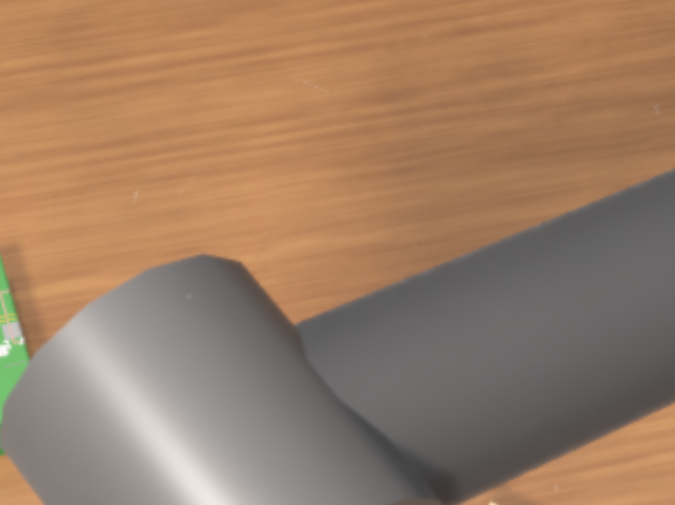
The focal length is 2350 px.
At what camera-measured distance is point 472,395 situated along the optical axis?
47.3cm

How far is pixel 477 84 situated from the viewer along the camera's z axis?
987mm

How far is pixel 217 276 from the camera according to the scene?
47.0cm

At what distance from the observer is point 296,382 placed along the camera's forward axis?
0.456 m

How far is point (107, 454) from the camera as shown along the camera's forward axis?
45.0cm
